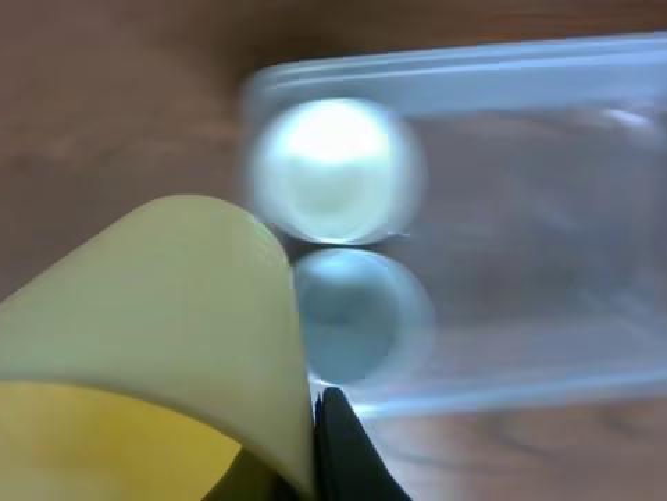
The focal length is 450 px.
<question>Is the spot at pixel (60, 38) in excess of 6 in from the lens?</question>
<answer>yes</answer>
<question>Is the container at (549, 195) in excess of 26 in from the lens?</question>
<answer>no</answer>
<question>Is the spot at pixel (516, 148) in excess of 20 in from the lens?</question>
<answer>no</answer>
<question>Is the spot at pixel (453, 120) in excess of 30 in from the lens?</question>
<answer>no</answer>
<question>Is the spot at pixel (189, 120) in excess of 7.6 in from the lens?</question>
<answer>yes</answer>
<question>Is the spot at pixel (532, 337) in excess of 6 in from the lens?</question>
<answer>yes</answer>
